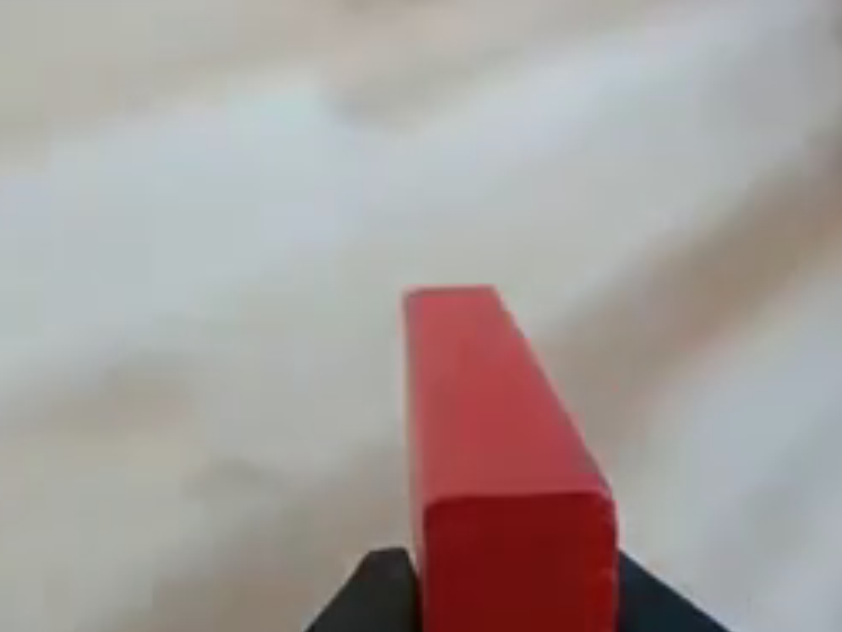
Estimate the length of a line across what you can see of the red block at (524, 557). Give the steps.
True size ≈ 1.5 cm
Edges: (417, 562), (620, 553)
Size in the image = √((620 − 417)² + (562 − 553)²) = 203 px
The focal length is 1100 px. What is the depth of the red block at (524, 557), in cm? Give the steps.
Depth = focal length × true size ÷ size in the image = 1100 × 1.5 ÷ 203 = 8.1 cm
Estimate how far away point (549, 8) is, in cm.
33.8
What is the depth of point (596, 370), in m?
0.32
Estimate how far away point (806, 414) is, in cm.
38.5
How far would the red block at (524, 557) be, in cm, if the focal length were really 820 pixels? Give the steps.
Depth = focal length × true size ÷ size in the image = 820 × 1.5 ÷ 203 = 6.1 cm
